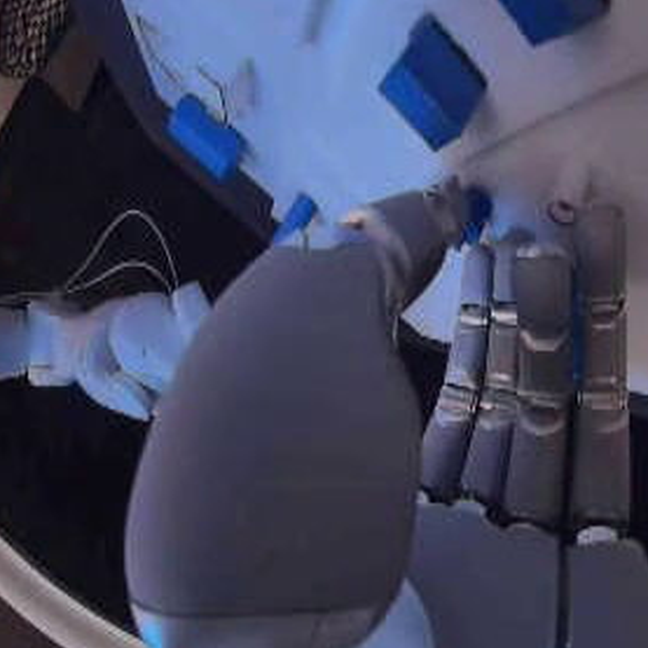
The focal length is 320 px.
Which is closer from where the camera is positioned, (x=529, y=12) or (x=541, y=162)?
(x=529, y=12)

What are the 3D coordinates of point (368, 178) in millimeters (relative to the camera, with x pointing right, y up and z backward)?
(22, 61, -159)

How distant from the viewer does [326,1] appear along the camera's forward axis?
8.2cm

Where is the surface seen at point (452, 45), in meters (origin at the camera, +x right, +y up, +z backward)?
(0.029, 0.055, -0.062)

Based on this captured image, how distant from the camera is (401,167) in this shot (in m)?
0.131

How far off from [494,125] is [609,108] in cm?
3.2

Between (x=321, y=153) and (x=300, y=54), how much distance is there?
6.0cm

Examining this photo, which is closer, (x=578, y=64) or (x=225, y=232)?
(x=578, y=64)

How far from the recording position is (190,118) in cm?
22.5

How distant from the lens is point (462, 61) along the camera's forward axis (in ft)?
0.206

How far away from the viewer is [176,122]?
0.736 feet

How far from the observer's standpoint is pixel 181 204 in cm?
67.2

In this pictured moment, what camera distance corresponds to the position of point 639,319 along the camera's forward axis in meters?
0.088

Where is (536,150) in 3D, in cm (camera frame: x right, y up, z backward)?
(6.2, 4.2, -7.5)

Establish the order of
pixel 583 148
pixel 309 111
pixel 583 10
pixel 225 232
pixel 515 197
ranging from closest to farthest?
1. pixel 583 10
2. pixel 583 148
3. pixel 515 197
4. pixel 309 111
5. pixel 225 232

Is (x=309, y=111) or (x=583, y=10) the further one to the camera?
(x=309, y=111)

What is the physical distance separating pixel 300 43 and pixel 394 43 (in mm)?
44

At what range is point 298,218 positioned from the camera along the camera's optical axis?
21.5 cm

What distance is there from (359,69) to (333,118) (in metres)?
0.039

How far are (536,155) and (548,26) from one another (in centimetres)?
5.4

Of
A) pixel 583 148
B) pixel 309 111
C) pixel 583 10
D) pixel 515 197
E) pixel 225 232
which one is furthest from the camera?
pixel 225 232

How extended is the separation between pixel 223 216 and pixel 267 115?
1.874 feet

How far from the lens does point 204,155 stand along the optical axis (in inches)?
9.37
